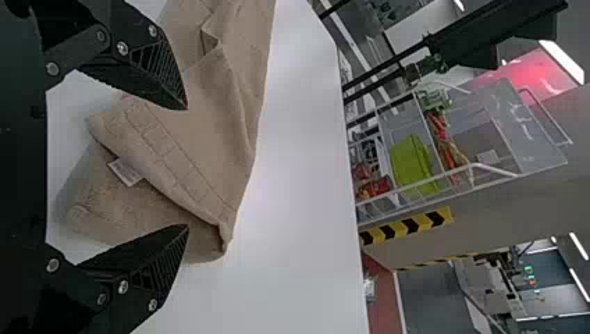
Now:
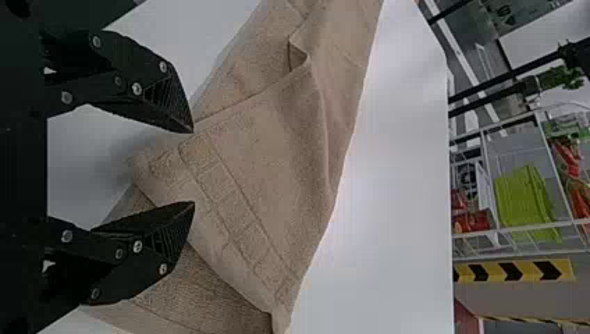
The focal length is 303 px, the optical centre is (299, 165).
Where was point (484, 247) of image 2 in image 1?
[389, 208]
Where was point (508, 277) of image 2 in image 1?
[409, 231]
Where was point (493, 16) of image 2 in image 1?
[377, 11]
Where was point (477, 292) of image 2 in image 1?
[389, 249]
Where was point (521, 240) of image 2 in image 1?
[413, 196]
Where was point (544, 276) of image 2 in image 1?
[434, 223]
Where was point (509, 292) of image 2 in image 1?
[412, 243]
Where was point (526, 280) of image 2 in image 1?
[422, 230]
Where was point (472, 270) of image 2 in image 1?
[382, 231]
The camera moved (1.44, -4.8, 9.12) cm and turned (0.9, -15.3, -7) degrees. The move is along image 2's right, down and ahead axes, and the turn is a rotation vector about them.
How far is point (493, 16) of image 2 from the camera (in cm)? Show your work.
Match in image 1: (377, 11)
Lens distortion: small
Corrected for the turn = (377, 11) rotated by (-0.9, 15.3, 7) degrees = (492, 15)
Disparity in x = 492 − 493 = -1 px, too small to triangulate
Depth by eye ≈ 1000.2 cm
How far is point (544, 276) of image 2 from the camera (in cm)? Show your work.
Match in image 1: (434, 223)
Lens distortion: small
Corrected for the turn = (434, 223) rotated by (-0.9, 15.3, 7) degrees = (537, 263)
Disparity in y = 263 − 276 = -13 px
Pixels from centre = 263 − 165 = 98 px
Depth = (focal length × move down − pixels from centre × move ahead) ÷ disparity = (303 × (-4.8) − 98 × 9.12) ÷ (-13) = (-1454.4 − 893.76) ÷ (-13) = -2348.16 ÷ (-13) = 180.6 cm
